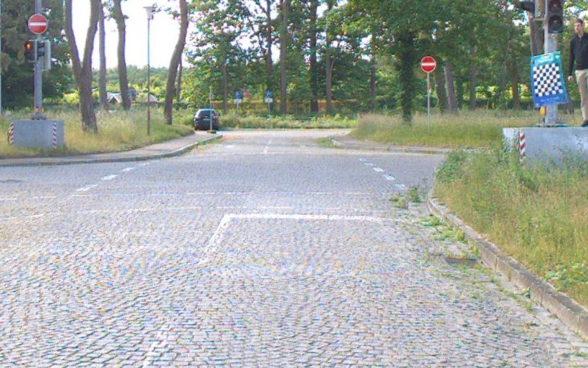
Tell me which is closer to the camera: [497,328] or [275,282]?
[497,328]

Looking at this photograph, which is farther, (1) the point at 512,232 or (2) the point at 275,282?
(1) the point at 512,232

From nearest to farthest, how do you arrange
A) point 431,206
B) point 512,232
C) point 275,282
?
1. point 275,282
2. point 512,232
3. point 431,206

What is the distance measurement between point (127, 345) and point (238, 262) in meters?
4.05

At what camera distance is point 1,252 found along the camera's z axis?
13457 millimetres

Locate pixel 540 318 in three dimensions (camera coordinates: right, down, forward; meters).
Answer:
(1.96, 1.01, 9.28)

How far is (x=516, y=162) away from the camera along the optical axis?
712 inches

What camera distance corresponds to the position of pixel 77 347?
24.6 ft

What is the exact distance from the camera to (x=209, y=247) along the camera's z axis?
1289cm

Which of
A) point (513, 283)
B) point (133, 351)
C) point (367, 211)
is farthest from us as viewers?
point (367, 211)

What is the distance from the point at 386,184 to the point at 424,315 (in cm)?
1448

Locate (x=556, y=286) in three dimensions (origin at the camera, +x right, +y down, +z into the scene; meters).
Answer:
(2.29, 0.85, 10.16)

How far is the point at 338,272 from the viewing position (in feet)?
35.8

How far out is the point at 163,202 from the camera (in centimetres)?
1891

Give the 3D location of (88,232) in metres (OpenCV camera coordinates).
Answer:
(-2.62, 0.59, 14.85)

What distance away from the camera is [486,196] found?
1562cm

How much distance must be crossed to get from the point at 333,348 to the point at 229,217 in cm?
877

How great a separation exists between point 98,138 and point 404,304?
3422 cm

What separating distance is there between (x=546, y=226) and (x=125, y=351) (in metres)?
5.40

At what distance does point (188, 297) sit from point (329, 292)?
1.25 metres

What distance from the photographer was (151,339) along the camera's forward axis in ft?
25.3

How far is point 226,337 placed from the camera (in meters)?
7.73

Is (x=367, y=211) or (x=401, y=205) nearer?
(x=367, y=211)
